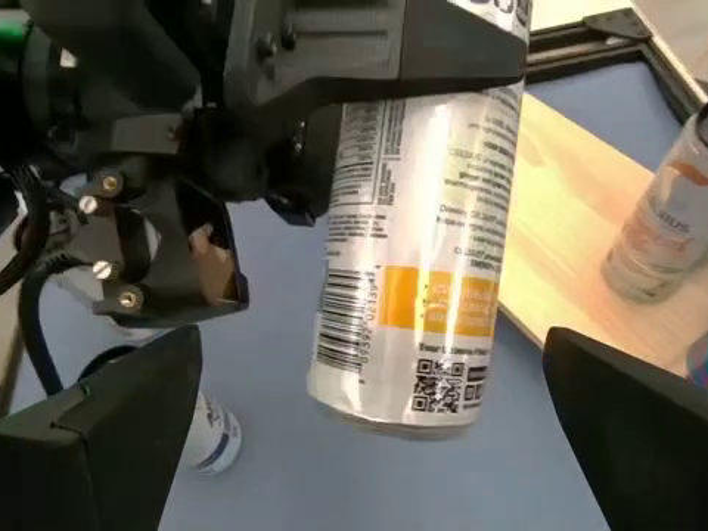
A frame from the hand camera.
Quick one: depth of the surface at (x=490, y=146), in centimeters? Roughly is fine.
14 centimeters.

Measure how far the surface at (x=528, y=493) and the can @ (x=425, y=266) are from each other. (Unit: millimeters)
Looks like 300 millimeters.

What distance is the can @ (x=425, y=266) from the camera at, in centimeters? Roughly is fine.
I'd estimate 14 centimeters.

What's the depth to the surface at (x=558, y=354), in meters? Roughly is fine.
The camera is 0.10 meters from the surface at (x=558, y=354).

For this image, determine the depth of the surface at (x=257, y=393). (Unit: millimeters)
Depth: 420 millimeters.

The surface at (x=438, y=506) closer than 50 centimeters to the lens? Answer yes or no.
yes

